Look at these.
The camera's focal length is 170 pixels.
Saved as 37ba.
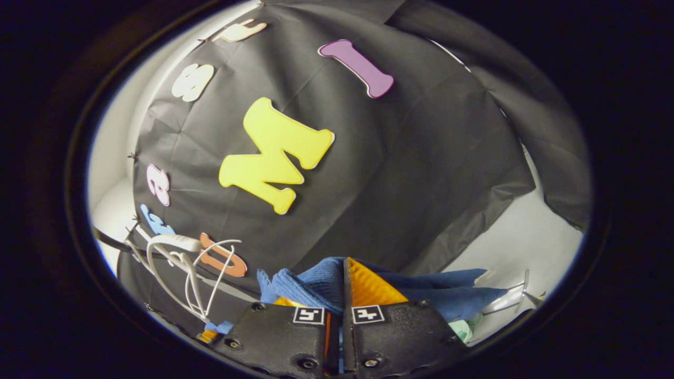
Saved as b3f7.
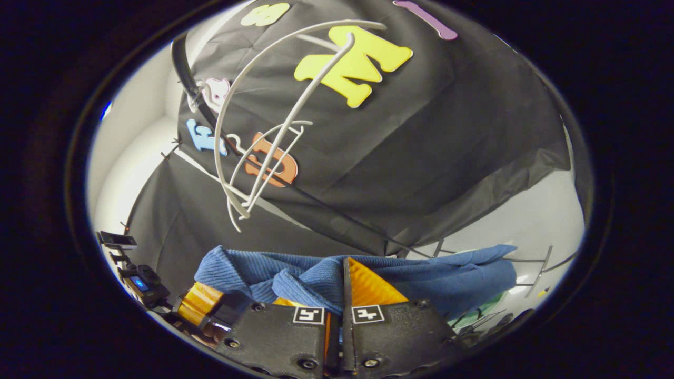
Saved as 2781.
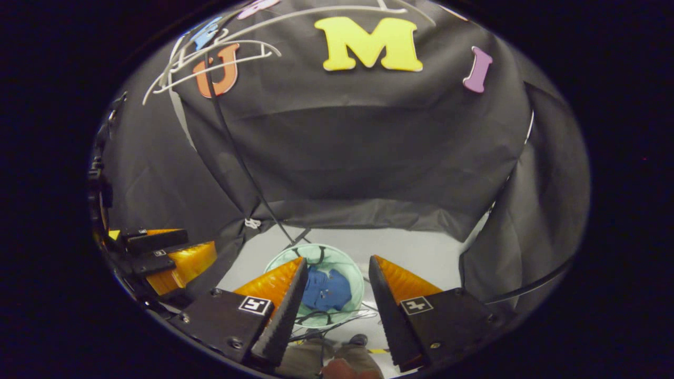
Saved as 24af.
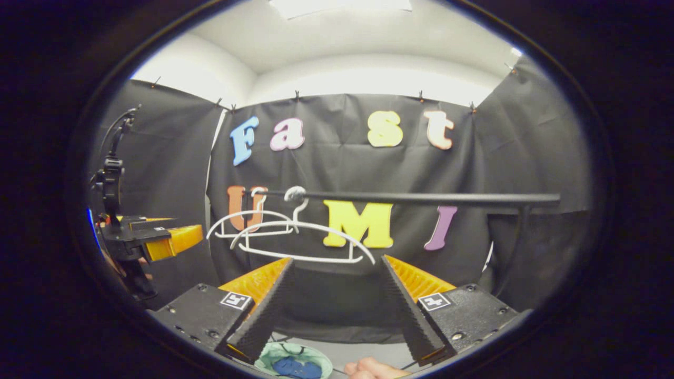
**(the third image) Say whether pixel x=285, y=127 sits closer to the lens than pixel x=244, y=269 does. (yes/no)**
Yes.

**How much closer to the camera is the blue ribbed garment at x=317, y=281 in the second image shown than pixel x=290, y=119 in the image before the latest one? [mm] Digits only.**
508

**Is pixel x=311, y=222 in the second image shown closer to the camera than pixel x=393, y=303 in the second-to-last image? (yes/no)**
No.

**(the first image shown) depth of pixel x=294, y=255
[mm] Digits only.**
642

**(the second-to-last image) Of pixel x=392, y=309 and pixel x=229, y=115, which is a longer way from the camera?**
pixel x=229, y=115

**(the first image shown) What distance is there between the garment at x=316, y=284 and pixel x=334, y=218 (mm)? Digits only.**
516

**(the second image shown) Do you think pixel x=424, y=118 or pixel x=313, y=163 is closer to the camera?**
pixel x=424, y=118

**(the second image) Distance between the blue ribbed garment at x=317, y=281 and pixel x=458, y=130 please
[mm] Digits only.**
768

